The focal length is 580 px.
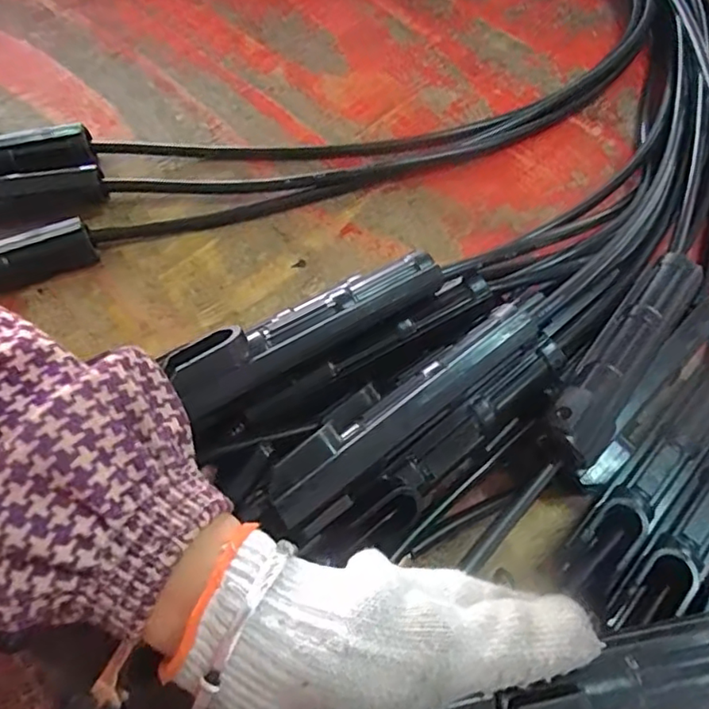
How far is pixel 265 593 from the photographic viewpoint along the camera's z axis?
0.198 metres

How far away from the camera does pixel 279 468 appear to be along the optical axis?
262 millimetres

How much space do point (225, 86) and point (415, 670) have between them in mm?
463

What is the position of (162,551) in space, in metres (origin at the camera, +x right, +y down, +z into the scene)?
(-0.065, 0.067, 0.205)

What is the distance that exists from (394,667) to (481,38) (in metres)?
0.522

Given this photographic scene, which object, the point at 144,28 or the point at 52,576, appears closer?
the point at 52,576

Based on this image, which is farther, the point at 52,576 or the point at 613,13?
the point at 613,13

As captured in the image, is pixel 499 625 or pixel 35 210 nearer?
pixel 499 625

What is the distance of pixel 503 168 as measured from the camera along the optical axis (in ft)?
1.470

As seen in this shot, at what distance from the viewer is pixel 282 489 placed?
0.259 m

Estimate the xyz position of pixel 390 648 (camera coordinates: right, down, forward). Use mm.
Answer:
(12, 92, 187)

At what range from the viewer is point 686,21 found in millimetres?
491

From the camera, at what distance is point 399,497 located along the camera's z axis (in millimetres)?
287

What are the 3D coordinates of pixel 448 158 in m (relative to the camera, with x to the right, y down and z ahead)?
(0.075, -0.156, 0.449)

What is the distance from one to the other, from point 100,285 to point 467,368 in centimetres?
26.8

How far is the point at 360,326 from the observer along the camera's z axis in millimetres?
306

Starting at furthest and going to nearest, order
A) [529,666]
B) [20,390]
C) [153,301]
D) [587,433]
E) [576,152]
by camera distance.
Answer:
[576,152] > [153,301] > [587,433] > [20,390] > [529,666]

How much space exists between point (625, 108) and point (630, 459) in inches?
12.69

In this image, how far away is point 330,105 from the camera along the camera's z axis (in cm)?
48.1

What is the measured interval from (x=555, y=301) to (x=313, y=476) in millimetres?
169

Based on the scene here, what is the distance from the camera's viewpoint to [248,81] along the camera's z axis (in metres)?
0.489

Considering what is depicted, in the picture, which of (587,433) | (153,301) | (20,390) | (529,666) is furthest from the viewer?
(153,301)

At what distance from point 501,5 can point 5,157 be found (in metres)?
0.453
